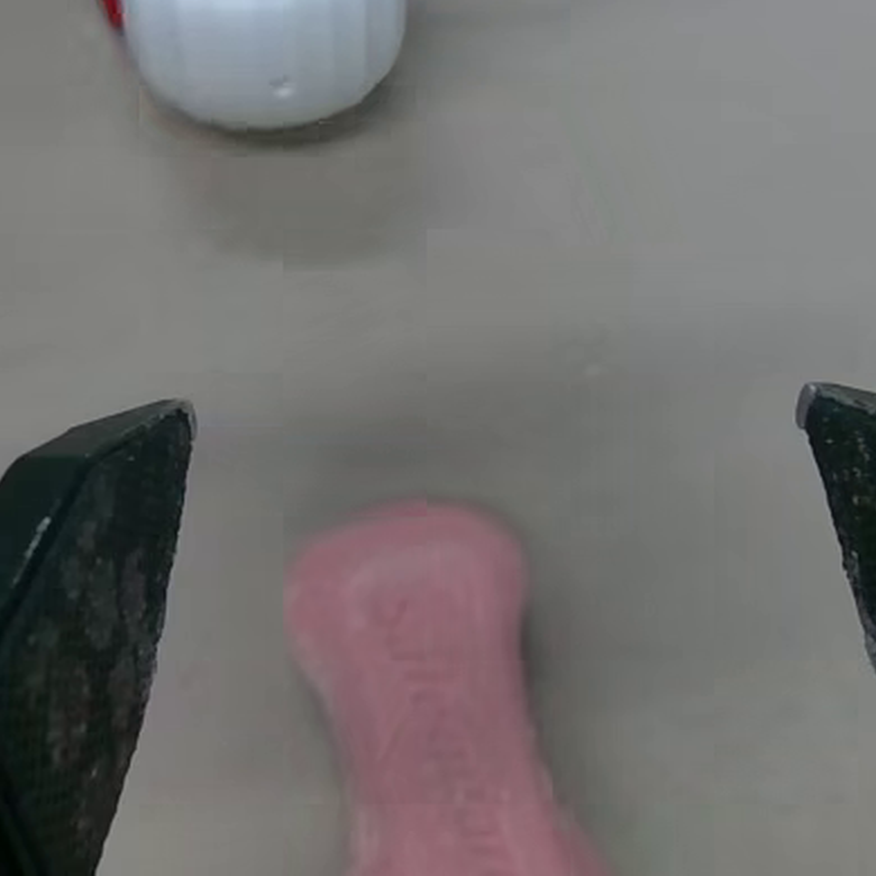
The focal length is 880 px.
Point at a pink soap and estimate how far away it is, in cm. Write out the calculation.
Position in the image: (405, 600)
Opposite edges: (335, 731), (522, 683)
Apparent size = √((522 - 335)² + (731 - 683)²) = 193 px
Real size ≈ 3.2 cm
Depth = focal length · real size / apparent size = 880 · 3.2 / 193 = 14.6 cm
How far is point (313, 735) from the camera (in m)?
0.158
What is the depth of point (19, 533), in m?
0.065
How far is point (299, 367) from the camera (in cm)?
19.7
